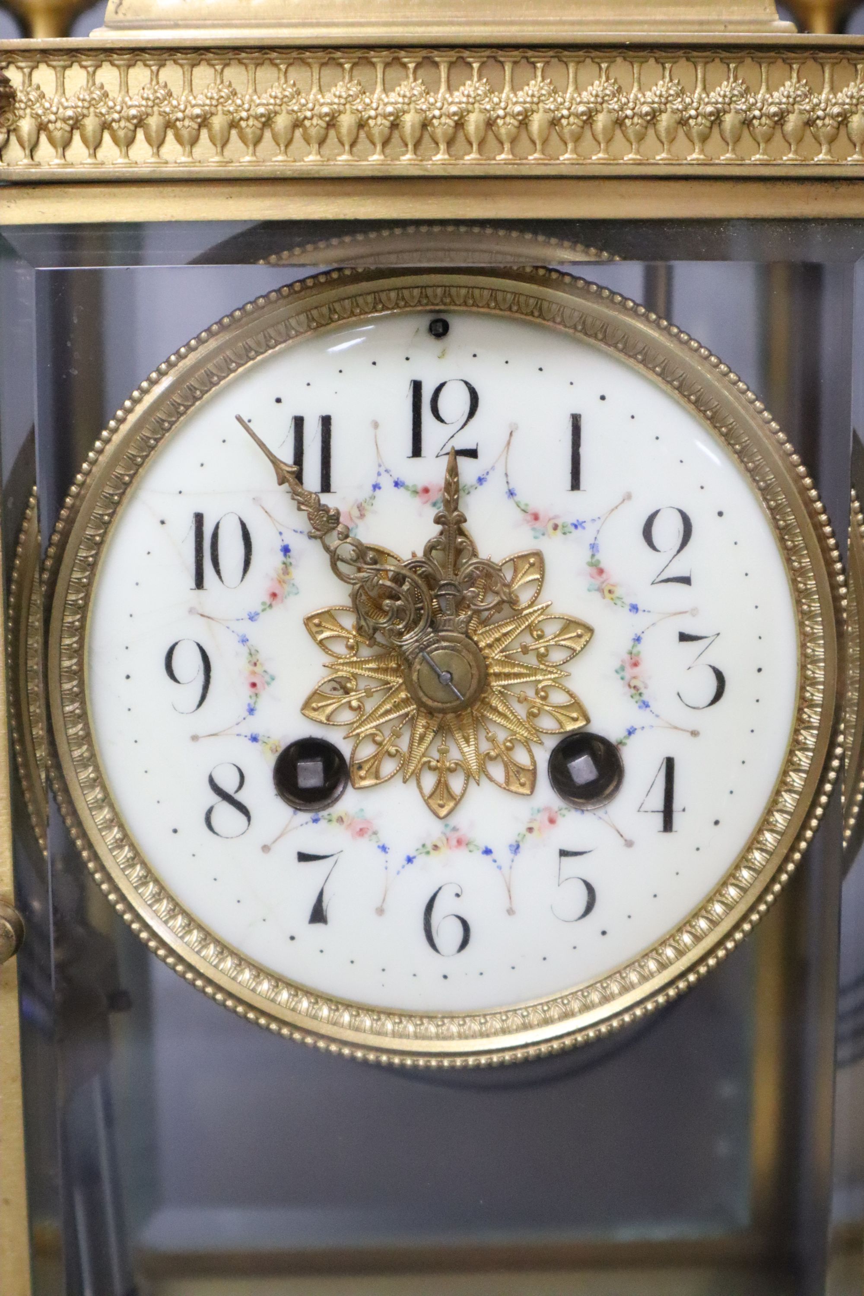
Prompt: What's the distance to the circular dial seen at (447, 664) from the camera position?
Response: Roughly 20.2 cm

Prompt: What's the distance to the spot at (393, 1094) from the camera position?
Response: Roughly 20.8 cm

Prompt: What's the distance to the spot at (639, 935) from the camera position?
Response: Roughly 20.6 cm

